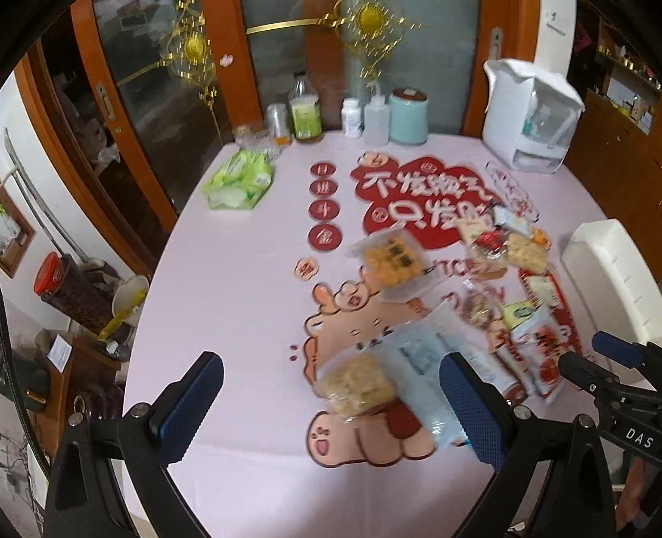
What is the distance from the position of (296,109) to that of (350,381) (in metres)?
0.56

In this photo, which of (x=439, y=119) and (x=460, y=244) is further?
(x=439, y=119)

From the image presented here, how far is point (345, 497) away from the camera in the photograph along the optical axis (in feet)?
0.67

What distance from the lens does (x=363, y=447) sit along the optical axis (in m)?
0.24

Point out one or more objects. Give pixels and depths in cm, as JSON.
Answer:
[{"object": "green tissue pack", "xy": [240, 182], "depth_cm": 45.7}, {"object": "pink tablecloth", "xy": [227, 290], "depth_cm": 37.0}, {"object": "teal canister", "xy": [407, 118], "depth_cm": 53.4}, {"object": "white dispenser box", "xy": [528, 118], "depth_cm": 43.8}, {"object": "puffed-rice packet", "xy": [355, 385], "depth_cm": 25.2}]

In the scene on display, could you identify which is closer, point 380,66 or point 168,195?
point 380,66

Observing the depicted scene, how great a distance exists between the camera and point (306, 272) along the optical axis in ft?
1.25

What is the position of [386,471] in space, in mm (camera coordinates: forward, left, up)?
(220, -62, -218)

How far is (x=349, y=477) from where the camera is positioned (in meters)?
0.22

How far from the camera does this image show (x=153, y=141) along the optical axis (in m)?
0.65

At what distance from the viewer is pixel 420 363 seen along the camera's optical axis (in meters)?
0.27

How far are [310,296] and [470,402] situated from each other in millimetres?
293

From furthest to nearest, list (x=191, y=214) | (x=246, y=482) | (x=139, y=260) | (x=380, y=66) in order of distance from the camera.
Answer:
(x=139, y=260)
(x=380, y=66)
(x=191, y=214)
(x=246, y=482)

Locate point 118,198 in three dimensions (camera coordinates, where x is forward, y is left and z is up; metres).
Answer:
(0.874, 0.947, 0.330)

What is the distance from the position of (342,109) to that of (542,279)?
1.880ft

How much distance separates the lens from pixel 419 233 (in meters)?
0.41

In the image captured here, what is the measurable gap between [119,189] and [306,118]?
3.116 feet

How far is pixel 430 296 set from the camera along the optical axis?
347mm
